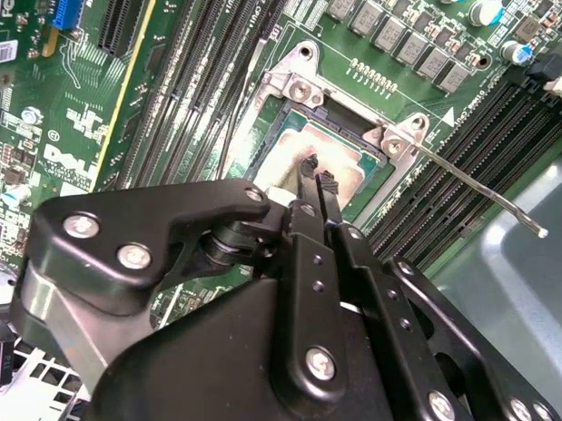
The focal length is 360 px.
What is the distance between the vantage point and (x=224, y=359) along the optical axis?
62 mm

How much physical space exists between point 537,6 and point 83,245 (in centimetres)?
16.4

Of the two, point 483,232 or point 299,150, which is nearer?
point 299,150

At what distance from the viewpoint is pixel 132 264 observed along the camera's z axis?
0.218 feet

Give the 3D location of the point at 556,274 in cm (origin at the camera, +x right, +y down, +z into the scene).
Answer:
(10.9, 2.5, 14.1)

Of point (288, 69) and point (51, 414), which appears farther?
point (51, 414)

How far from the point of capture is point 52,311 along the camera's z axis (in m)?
0.068

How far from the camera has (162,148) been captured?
0.161 metres

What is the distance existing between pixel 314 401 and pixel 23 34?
0.142 meters

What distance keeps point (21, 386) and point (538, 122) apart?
0.319 metres

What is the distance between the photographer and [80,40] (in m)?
0.143

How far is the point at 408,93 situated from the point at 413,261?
0.088m

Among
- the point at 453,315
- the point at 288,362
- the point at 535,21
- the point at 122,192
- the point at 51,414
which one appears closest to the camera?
the point at 288,362

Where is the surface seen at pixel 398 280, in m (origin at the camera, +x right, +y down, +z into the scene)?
(0.038, 0.023, 0.115)

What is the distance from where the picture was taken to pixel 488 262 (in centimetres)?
16.9

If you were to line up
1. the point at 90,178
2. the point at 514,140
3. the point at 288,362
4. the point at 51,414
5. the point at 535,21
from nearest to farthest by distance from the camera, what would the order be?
1. the point at 288,362
2. the point at 535,21
3. the point at 514,140
4. the point at 90,178
5. the point at 51,414

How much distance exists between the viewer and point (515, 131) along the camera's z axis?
0.151 meters

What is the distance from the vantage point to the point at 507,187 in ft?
0.532

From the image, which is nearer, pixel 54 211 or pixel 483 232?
pixel 54 211

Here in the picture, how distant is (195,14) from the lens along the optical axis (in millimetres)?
133

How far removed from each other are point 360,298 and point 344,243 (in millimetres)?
24

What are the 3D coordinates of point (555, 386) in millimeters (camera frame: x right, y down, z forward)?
(93, 60, 120)

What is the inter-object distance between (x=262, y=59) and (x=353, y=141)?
5.0 cm
